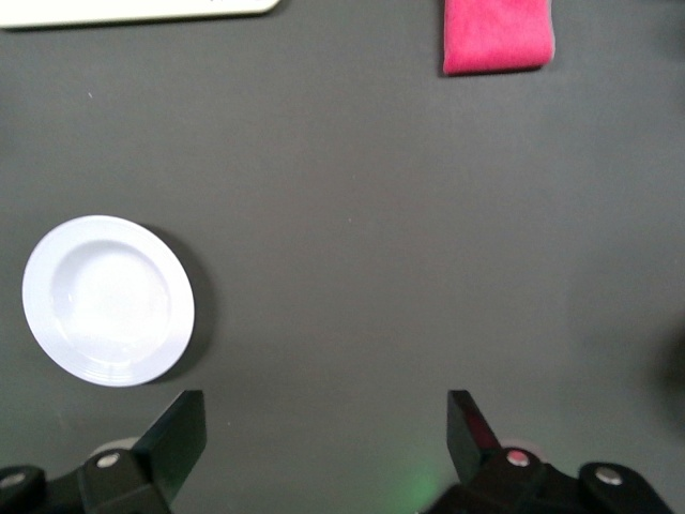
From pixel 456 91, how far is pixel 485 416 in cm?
41.7

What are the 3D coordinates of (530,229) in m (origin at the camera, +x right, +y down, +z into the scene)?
(0.228, -0.036, 0.510)

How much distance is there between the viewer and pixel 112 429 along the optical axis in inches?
23.05

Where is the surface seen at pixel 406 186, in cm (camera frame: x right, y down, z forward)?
(7.4, -8.8, 50.8)

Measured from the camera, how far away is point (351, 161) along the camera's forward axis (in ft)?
1.66

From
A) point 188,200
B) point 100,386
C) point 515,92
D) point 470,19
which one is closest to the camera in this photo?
point 470,19

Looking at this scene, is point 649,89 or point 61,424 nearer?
point 649,89

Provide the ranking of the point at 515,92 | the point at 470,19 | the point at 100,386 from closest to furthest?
1. the point at 470,19
2. the point at 515,92
3. the point at 100,386

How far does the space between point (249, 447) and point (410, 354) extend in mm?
262

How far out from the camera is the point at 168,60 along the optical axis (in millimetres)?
496

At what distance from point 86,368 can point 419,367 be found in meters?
0.44

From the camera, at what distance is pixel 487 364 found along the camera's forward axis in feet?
1.77

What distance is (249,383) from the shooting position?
56.2 centimetres

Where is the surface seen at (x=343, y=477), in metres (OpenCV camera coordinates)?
(-0.004, 0.307, 0.579)

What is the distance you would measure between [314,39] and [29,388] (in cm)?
61.1

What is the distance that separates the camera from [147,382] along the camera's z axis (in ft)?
1.87

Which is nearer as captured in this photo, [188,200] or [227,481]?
[188,200]

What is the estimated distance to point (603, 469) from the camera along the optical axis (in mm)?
96

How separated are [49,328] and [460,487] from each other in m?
0.61

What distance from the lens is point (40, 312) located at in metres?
0.53

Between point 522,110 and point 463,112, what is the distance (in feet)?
0.23

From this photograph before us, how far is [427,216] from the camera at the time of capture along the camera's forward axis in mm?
513
